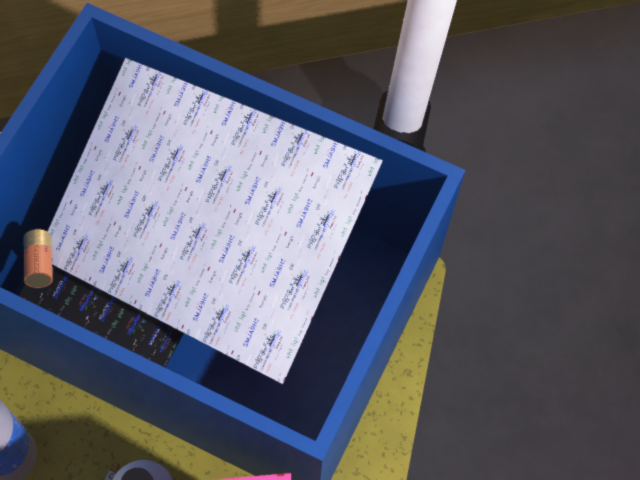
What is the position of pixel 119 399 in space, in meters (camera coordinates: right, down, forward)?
(-0.198, 0.158, 1.222)

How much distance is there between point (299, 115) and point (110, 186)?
19.2cm

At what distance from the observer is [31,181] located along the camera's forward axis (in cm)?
122.4

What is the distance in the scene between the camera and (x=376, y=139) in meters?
1.145

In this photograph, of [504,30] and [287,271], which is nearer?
[287,271]

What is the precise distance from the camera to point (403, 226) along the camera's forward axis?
1.280 metres

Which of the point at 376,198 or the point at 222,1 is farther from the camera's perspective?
the point at 222,1

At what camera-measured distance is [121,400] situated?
1222 millimetres

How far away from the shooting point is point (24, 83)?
67.70 inches

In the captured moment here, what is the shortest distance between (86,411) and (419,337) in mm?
354

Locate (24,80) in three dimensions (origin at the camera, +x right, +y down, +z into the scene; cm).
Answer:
(-41.0, -22.1, 171.2)

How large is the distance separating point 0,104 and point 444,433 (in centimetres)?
85.5

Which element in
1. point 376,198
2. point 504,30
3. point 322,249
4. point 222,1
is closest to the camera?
point 322,249

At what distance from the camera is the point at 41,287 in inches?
45.85

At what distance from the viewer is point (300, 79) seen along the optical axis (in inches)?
55.94

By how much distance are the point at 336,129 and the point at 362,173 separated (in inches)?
4.06

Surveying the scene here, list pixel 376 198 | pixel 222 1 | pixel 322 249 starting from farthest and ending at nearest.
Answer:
pixel 222 1 → pixel 376 198 → pixel 322 249

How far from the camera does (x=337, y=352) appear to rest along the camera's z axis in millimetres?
1293

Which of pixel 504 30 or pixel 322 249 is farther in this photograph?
pixel 504 30

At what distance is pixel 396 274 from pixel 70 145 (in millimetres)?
370

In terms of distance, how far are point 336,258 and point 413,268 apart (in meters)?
0.079

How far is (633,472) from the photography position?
1.257 metres

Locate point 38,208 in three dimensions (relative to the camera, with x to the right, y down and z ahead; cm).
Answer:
(-29.0, -3.2, 127.2)
